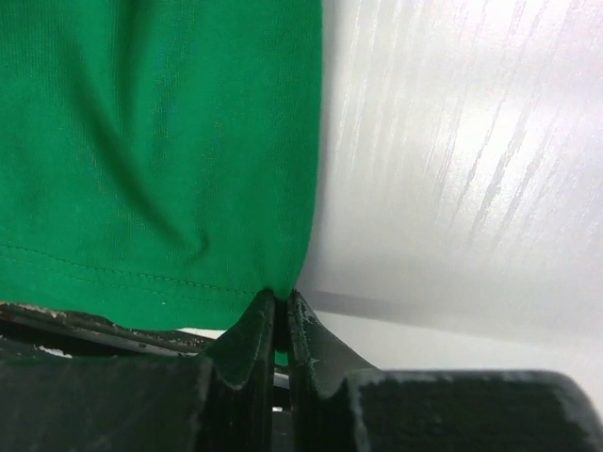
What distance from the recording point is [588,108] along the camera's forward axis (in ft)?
0.34

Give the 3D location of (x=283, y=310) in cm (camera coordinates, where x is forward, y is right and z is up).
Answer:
(11.8, -0.5, -2.4)

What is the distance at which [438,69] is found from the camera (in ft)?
0.35

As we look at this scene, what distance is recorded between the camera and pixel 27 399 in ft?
0.10

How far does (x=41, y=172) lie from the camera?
131 millimetres

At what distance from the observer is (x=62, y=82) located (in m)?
0.12

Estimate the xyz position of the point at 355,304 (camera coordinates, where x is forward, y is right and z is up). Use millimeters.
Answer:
(149, 20, -29)

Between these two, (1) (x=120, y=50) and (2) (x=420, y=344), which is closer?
(1) (x=120, y=50)

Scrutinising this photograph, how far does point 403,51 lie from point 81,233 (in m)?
0.12

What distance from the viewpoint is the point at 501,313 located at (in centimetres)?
14.0

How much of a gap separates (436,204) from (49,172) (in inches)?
4.89

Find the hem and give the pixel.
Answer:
(242, 303)

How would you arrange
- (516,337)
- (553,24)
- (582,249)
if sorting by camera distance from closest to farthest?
(553,24), (582,249), (516,337)

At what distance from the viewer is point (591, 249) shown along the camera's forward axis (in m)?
0.12

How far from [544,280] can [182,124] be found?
122 mm

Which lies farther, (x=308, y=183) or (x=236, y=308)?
(x=236, y=308)

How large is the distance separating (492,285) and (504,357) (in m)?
0.03

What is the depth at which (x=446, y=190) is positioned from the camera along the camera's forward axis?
0.12m
